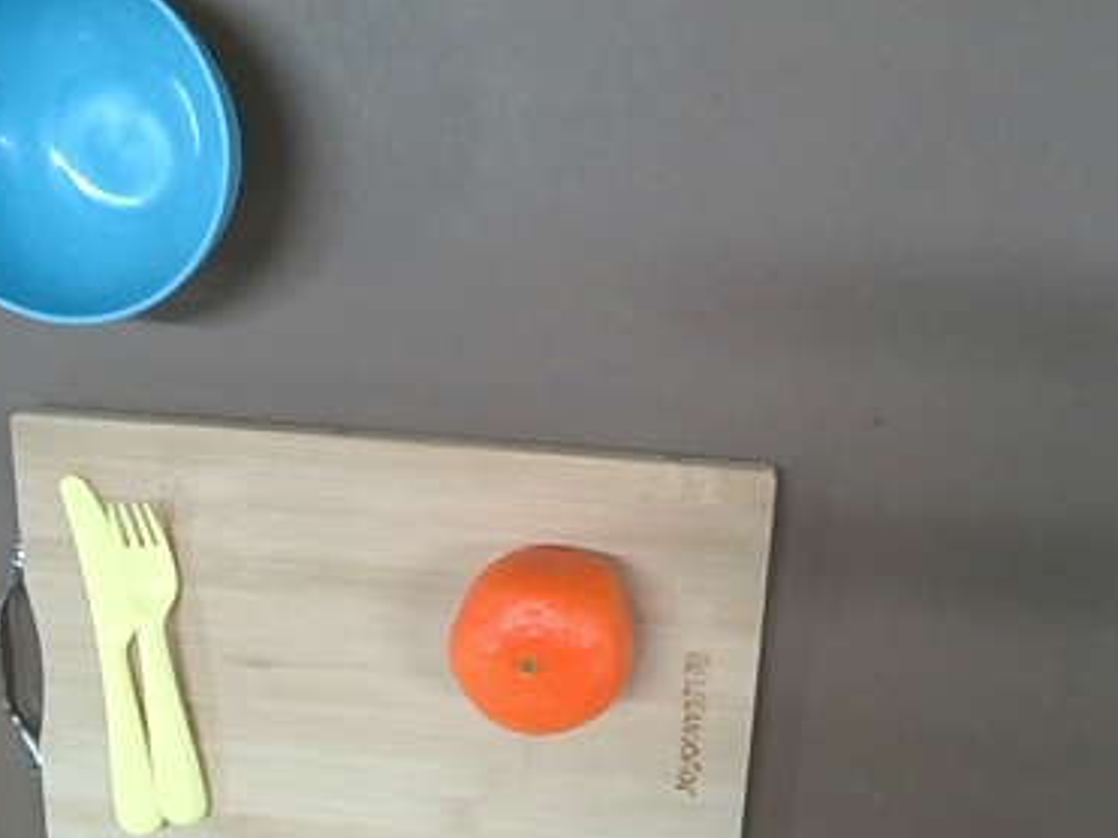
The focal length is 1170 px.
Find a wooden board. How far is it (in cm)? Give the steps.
Location: (369, 797)
Edges: (43, 656), (752, 711)
Size in pixels = sqrt((752 - 43)^2 + (711 - 656)^2) = 711 px
True size ≈ 32.3 cm
Depth = focal length * true size / size in pixels = 1170 * 32.3 / 711 = 53.2 cm
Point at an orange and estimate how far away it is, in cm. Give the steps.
Location: (543, 631)
Edges: (540, 547), (540, 734)
Size in pixels = 734 - 547 = 187 px
True size ≈ 7.5 cm
Depth = focal length * true size / size in pixels = 1170 * 7.5 / 187 = 46.9 cm
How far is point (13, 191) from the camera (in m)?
0.460
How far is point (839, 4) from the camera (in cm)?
45.0
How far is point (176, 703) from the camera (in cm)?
52.5
